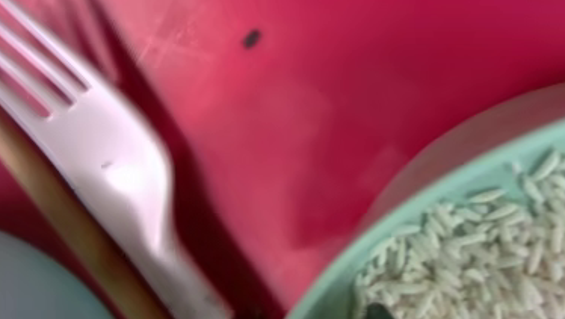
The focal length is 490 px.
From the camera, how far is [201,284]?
114mm

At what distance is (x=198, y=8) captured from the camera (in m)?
0.097

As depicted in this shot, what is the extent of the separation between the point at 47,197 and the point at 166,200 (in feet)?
0.097

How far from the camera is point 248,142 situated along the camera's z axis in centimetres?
10.5

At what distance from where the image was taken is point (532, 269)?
8.8cm

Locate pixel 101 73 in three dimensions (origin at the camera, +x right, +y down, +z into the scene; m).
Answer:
(-0.037, -0.018, 0.104)

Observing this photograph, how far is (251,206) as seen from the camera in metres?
0.111

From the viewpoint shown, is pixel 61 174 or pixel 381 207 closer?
pixel 381 207

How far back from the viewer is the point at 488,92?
90mm

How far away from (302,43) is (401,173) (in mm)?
33

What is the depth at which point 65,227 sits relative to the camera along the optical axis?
0.385ft

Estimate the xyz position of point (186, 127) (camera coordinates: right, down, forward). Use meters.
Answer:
(-0.020, -0.007, 0.107)

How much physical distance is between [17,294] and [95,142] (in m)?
0.035

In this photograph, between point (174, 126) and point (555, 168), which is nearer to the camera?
point (555, 168)

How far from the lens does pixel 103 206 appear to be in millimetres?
114

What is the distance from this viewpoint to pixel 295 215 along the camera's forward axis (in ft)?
0.359

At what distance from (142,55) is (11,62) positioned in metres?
0.029

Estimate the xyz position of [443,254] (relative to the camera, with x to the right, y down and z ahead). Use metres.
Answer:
(0.031, 0.018, 0.091)

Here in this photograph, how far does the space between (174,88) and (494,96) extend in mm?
64

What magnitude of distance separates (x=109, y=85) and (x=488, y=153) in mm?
75

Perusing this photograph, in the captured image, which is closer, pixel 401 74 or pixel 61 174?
pixel 401 74
